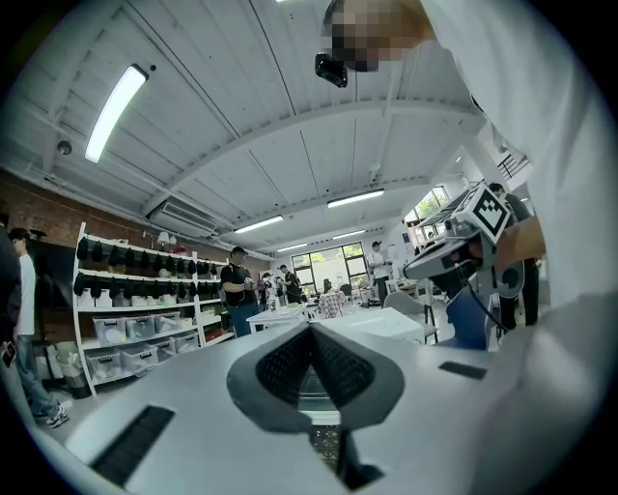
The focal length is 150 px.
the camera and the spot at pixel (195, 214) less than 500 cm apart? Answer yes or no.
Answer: yes
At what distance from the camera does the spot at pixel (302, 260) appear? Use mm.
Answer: Looks like 5028 mm.
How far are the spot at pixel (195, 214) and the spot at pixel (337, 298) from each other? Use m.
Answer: Around 3.895 m.
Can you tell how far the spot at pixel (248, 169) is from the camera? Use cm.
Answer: About 211.7 cm from the camera.
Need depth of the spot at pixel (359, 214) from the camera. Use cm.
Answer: Approximately 446.6 cm.
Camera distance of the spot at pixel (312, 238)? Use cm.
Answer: Approximately 480.7 cm.
